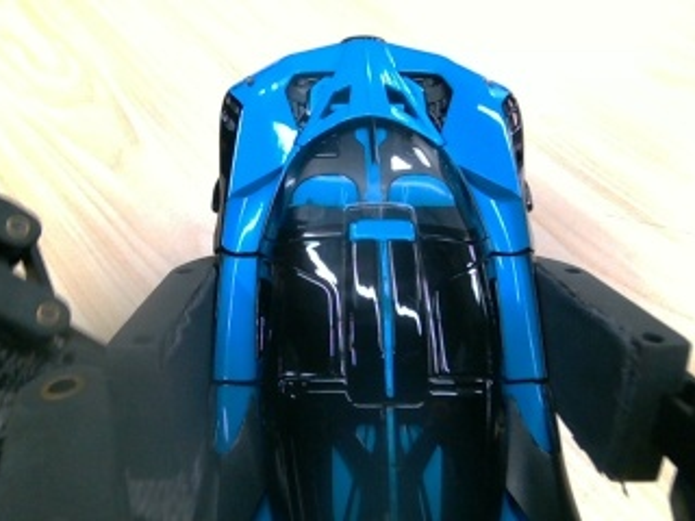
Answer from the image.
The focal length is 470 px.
Q: How far is it from the spot at pixel (x=235, y=189) over to the car at (x=374, y=283), in m? Answer in JSON.
A: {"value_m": 0.031}
Q: What's the camera's distance to the spot at pixel (x=365, y=337), in m? Answer in JSON.
A: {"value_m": 0.077}
Q: Checking: how far is the spot at pixel (x=11, y=185) from my camera right now, in m? Answer in JSON.
A: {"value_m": 0.233}
Q: Give me the depth of the spot at pixel (x=235, y=189). [m] Answer in JSON.
A: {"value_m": 0.086}
Q: How far is the car at (x=374, y=283) from me, looking through this camera, in m? Answer in JSON.
A: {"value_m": 0.078}
